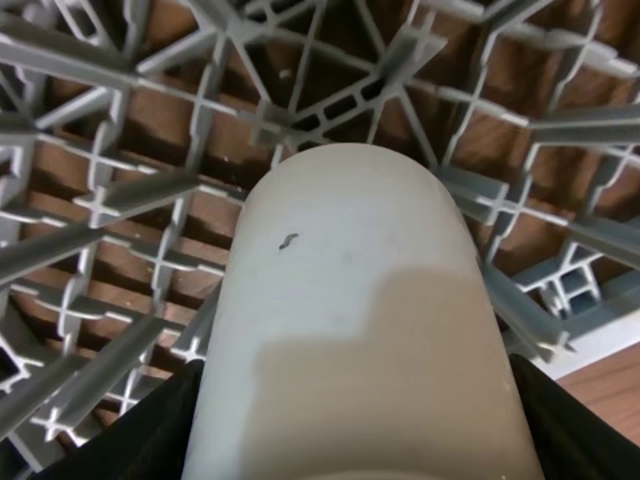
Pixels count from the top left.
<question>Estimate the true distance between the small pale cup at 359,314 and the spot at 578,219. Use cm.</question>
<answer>18</answer>
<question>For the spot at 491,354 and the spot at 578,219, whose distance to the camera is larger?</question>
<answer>spot at 578,219</answer>
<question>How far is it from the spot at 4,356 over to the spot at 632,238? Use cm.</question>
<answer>31</answer>
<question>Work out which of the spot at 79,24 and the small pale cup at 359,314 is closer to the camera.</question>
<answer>small pale cup at 359,314</answer>
